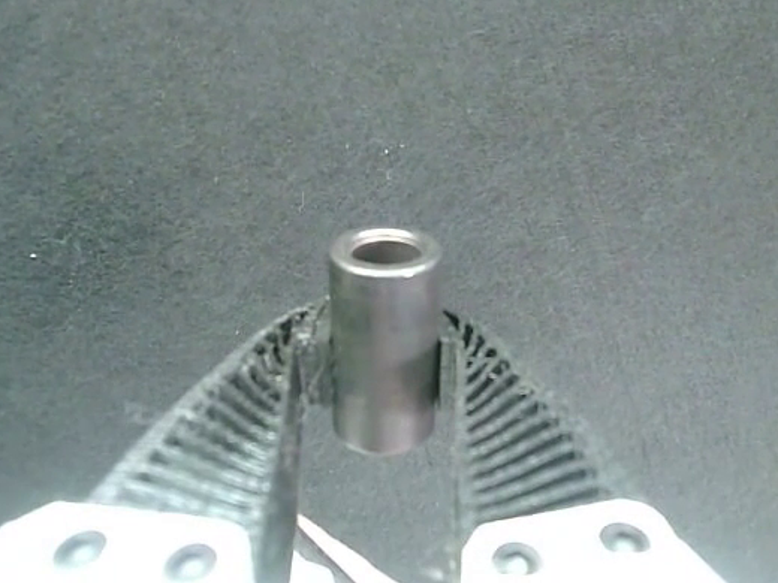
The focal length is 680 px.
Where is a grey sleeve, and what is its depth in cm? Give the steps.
Position in the image: (383, 340)
Edges: (376, 453), (390, 229)
Size in pixels = sqrt((390 - 376)^2 + (453 - 229)^2) = 224 px
Actual size ≈ 4.1 cm
Distance = focal length * actual size / size in pixels = 680 * 4.1 / 224 = 12.4 cm
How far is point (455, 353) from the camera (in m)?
0.117
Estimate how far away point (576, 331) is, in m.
0.235
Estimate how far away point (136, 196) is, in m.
0.210
